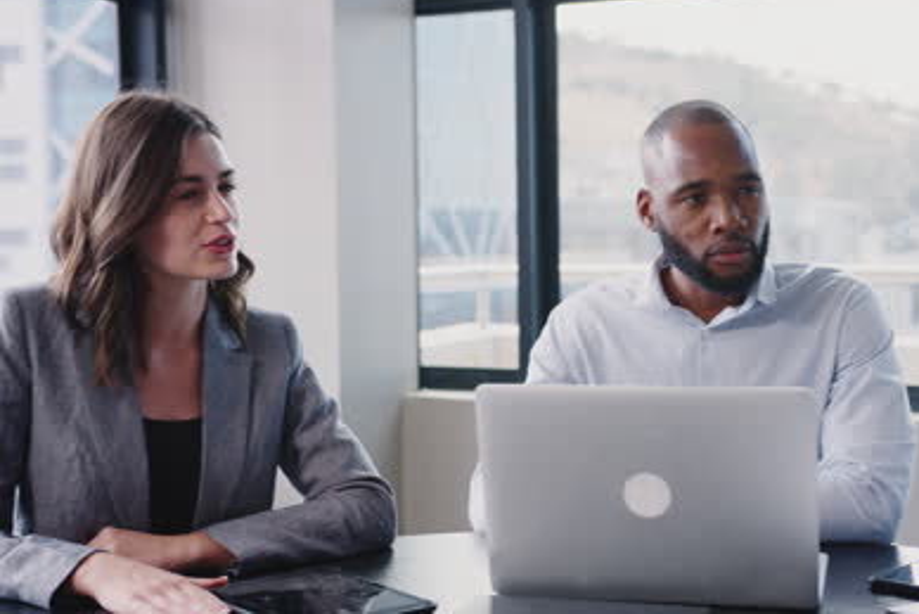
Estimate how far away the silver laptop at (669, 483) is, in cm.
132.6
